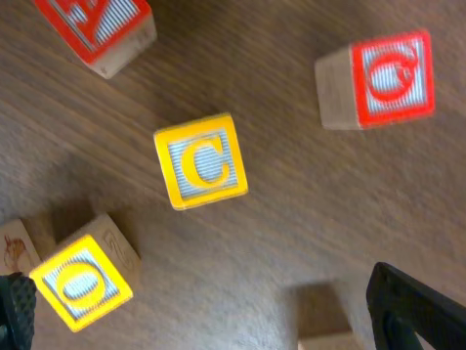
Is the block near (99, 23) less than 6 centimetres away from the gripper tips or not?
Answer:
no
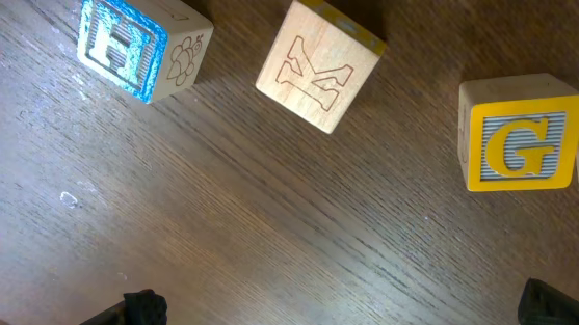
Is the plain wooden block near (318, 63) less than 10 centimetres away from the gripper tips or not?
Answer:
yes
